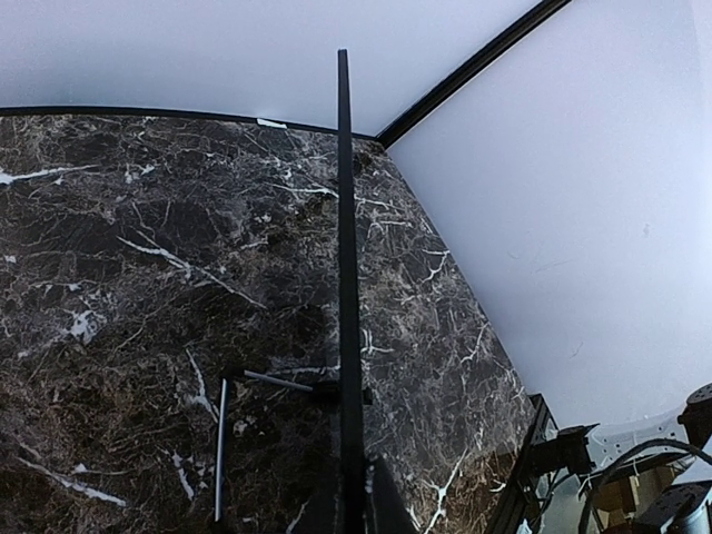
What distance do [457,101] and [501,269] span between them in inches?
15.71

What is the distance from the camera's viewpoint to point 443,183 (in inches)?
33.86

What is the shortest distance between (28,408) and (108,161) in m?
0.257

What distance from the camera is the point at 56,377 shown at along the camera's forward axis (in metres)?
0.218

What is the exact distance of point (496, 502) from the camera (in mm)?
488

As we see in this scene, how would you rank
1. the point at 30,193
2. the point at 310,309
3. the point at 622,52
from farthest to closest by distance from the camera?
the point at 622,52, the point at 310,309, the point at 30,193

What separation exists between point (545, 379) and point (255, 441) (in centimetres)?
72.4

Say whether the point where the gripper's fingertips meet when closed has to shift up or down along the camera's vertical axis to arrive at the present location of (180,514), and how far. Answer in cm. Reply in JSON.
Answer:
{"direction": "down", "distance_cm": 13.3}

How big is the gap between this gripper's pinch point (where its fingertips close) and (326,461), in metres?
0.289

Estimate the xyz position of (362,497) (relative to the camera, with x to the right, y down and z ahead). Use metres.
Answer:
(0.004, 0.054, 0.079)

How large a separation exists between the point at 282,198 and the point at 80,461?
393 mm

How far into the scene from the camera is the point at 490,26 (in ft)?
2.102

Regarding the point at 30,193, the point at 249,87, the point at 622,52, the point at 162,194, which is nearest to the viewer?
the point at 30,193

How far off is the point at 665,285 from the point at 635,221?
0.147m

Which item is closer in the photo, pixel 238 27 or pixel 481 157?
pixel 238 27

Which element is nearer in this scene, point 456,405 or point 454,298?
point 456,405

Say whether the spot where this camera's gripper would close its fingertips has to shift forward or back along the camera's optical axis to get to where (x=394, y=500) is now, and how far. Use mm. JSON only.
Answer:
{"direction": "back", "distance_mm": 23}

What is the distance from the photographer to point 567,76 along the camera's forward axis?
642 millimetres

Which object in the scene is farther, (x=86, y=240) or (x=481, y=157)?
(x=481, y=157)

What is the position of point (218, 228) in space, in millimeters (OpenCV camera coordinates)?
(-140, -44, 403)

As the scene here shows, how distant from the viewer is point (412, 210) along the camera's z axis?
2.541 feet

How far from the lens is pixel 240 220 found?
0.433m

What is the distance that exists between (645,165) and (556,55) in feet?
0.979

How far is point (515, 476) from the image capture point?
21.79 inches

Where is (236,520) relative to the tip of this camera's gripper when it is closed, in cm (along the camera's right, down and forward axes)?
(-9.2, 15.1, 16.4)

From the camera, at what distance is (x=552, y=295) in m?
0.748

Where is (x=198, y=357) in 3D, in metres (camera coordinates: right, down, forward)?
(-0.130, 0.079, 0.314)
